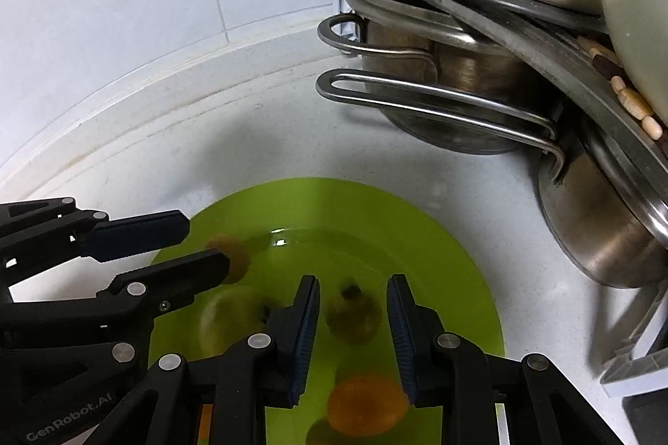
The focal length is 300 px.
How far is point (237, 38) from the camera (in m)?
0.275
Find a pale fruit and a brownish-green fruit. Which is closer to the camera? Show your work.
Pale fruit: pixel (231, 319), depth ≈ 12.0 cm
Brownish-green fruit: pixel (352, 317), depth ≈ 14.5 cm
Depths: 12.0 < 14.5
Closer: pale fruit
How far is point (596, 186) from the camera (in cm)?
13.7
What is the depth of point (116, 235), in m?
0.104
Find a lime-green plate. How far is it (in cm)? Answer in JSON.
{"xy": [437, 257], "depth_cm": 16.7}
